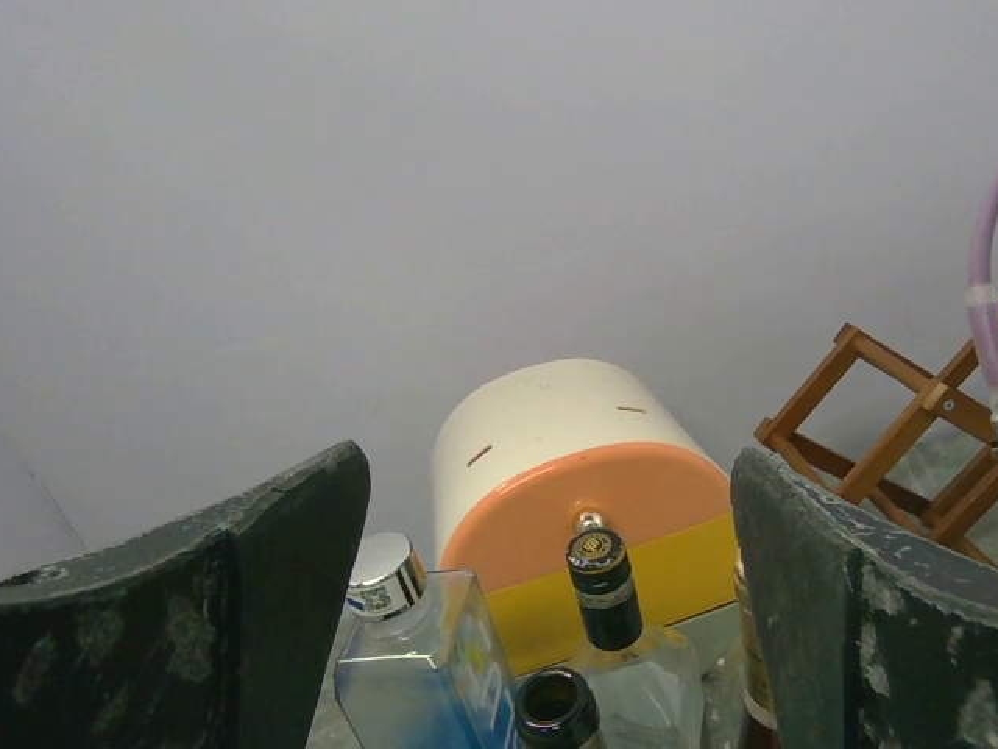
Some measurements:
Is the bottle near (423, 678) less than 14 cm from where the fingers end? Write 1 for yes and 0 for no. 0
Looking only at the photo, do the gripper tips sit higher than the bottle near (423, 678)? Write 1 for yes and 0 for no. 1
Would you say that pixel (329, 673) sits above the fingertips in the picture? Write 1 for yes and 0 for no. 0
